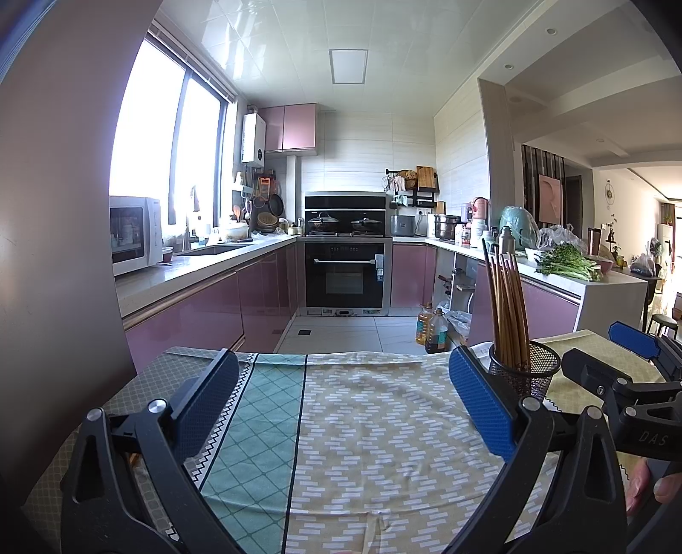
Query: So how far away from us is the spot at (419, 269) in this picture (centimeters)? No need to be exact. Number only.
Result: 249
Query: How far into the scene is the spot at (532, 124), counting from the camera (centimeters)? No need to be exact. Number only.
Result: 222
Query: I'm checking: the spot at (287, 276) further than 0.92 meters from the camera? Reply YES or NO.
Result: YES
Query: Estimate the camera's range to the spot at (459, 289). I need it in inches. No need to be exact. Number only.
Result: 69
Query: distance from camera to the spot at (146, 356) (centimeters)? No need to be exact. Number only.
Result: 47
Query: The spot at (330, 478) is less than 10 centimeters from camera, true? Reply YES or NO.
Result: NO
